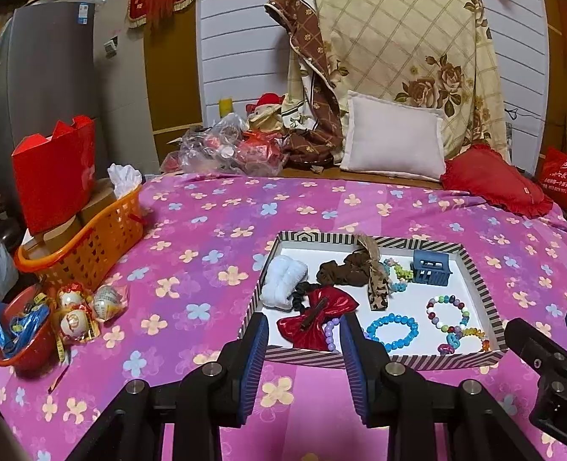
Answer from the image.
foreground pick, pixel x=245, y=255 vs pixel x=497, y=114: pixel x=245, y=255
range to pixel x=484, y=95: 706 millimeters
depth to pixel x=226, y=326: 324 millimeters
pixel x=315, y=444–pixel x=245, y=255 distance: 326 millimeters
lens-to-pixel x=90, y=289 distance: 378 millimeters
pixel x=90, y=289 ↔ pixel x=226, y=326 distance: 291 millimeters
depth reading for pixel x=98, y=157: 1058 millimeters
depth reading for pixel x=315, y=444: 185 millimeters
